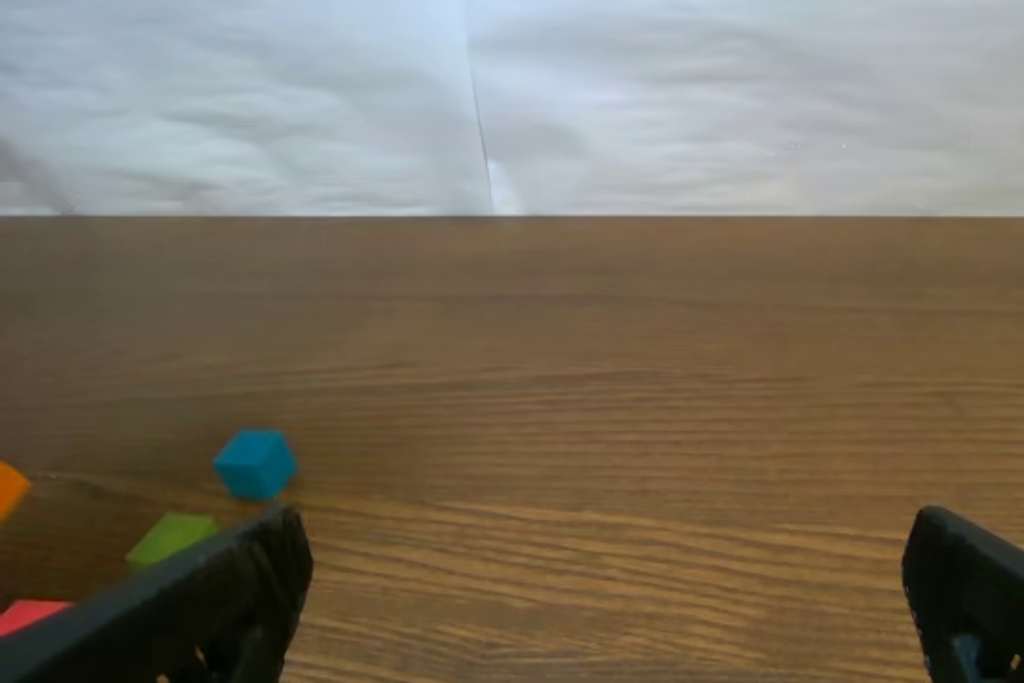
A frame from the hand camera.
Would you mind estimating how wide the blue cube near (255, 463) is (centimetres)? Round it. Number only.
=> 4
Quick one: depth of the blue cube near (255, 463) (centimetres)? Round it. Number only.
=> 33
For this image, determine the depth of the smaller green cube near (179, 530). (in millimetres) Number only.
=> 288
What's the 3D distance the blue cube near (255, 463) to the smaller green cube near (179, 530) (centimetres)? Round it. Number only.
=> 5
